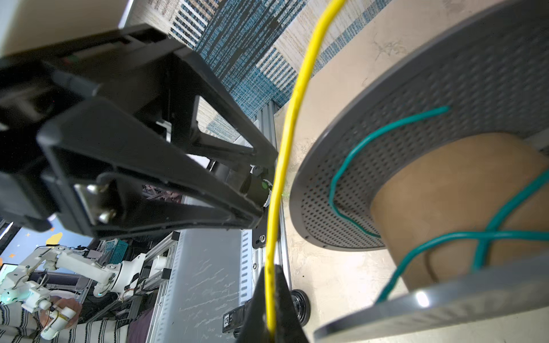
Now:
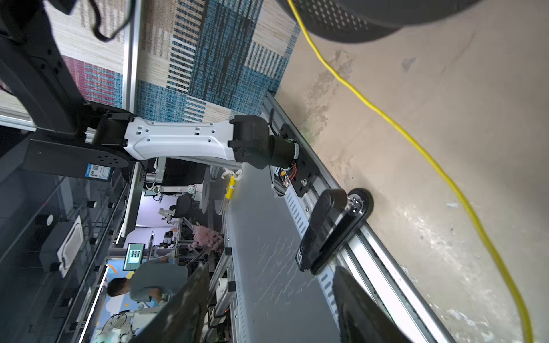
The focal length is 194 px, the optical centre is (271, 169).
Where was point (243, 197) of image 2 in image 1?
hidden
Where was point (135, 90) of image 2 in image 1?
hidden
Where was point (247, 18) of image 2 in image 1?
[277, 19]
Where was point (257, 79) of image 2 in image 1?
[265, 84]
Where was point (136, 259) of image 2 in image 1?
hidden
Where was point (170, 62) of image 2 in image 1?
[173, 26]
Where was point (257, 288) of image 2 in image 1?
[186, 297]
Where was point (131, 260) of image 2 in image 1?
hidden
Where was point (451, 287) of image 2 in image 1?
out of view
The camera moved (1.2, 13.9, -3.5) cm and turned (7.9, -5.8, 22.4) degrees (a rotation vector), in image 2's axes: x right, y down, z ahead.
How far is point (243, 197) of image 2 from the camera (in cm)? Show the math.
Match in image 1: hidden, so can't triangulate
Depth ≈ 71.1 cm
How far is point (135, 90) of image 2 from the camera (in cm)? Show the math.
Match in image 1: hidden, so can't triangulate
Depth ≈ 55.5 cm
